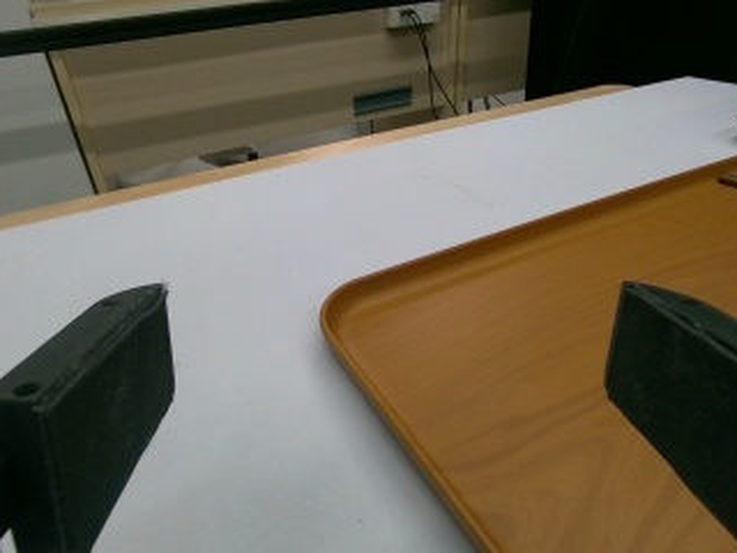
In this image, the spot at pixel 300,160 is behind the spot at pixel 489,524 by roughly 0.361 metres.
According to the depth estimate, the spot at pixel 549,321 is 0.245 metres from the camera.
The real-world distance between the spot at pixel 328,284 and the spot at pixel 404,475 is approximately 0.130 metres.
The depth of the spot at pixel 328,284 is 0.285 metres.
